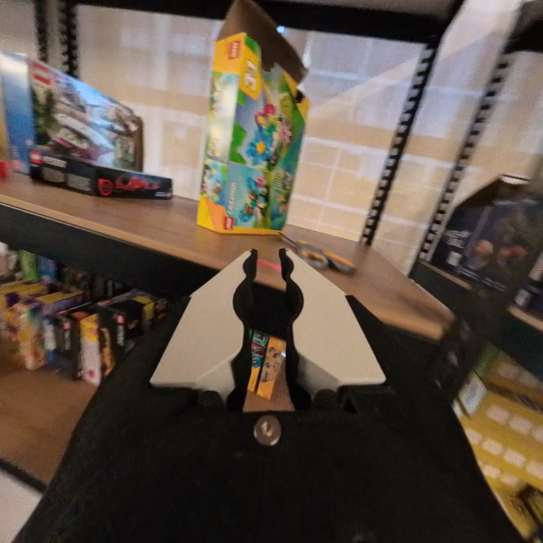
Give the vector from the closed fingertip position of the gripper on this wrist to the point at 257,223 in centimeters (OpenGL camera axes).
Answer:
(-2.5, 7.6, -27.6)

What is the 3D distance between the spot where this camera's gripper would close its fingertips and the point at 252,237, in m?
0.259

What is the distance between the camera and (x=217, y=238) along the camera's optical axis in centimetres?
33.2

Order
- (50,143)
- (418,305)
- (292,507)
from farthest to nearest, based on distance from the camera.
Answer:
(50,143) → (418,305) → (292,507)

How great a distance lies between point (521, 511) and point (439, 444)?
2.405 feet

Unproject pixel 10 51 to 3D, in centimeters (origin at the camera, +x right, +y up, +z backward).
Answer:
(-102.0, 86.2, -89.2)

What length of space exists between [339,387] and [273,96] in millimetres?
430

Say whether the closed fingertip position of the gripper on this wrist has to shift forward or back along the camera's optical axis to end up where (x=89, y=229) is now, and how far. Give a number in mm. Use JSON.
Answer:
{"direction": "forward", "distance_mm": 106}

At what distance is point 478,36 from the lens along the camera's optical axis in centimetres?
57.4

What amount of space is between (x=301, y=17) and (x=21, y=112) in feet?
2.400

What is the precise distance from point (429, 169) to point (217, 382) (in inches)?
32.73

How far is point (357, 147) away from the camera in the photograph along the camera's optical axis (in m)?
0.701

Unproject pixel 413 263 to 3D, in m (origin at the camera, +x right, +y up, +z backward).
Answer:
(0.457, 0.025, -0.735)

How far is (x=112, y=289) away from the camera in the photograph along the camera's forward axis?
74.4cm

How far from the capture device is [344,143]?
0.707m

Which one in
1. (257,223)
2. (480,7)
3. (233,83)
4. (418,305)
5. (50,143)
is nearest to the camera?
(418,305)

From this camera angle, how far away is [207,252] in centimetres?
25.0

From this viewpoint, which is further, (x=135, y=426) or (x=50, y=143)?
(x=50, y=143)

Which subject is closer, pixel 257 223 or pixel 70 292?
pixel 257 223

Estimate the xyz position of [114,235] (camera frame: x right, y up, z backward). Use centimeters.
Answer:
(-17.4, 4.0, -25.3)

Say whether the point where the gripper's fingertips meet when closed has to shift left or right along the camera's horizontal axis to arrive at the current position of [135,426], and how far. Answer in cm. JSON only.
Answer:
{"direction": "left", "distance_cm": 3.1}

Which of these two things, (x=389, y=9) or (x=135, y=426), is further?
(x=389, y=9)

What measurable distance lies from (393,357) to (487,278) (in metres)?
0.169

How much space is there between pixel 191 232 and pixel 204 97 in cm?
70.1

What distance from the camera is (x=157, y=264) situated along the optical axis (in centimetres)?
24.7

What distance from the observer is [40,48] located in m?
0.826

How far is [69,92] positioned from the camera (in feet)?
1.665
